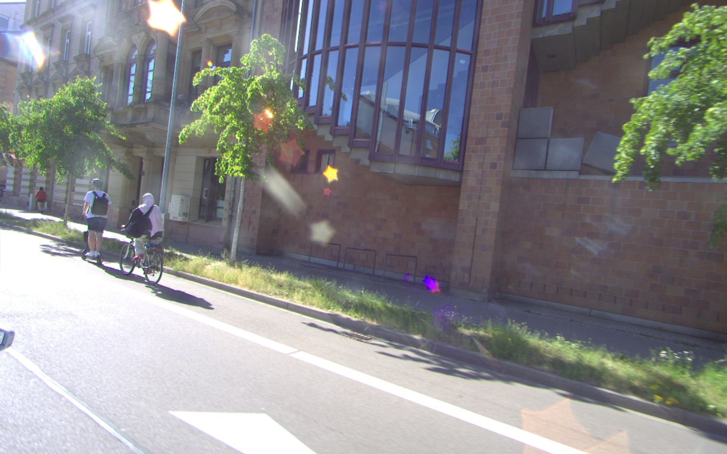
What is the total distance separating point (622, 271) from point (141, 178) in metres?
20.0

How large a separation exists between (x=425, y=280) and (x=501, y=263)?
2278 millimetres

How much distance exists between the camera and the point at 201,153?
15.3m

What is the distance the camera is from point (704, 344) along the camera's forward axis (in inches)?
294

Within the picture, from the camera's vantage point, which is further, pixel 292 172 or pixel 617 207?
pixel 292 172

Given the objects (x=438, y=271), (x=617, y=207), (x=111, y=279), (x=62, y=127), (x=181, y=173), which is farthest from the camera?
(x=181, y=173)

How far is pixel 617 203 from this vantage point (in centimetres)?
881

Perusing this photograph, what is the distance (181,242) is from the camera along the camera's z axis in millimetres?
15523

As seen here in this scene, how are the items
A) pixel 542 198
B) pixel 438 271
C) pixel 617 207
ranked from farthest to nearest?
pixel 438 271 → pixel 542 198 → pixel 617 207

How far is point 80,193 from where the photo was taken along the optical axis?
2117 cm

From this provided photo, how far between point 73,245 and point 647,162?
1518 centimetres

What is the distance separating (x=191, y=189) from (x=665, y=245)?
15.8m

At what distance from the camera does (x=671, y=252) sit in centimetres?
824

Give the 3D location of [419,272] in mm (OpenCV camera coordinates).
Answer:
(1643, 1032, 11367)

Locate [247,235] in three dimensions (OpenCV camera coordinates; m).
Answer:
(-4.40, -0.06, 13.98)

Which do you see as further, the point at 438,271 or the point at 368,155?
the point at 438,271

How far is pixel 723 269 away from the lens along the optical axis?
7.80 m

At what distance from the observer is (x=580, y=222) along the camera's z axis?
918 cm

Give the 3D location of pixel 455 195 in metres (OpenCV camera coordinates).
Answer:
(2.62, -1.17, 10.87)

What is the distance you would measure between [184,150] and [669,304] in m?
17.0

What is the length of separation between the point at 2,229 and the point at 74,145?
5134 mm

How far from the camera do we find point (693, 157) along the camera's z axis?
14.0 ft

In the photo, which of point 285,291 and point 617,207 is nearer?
point 285,291
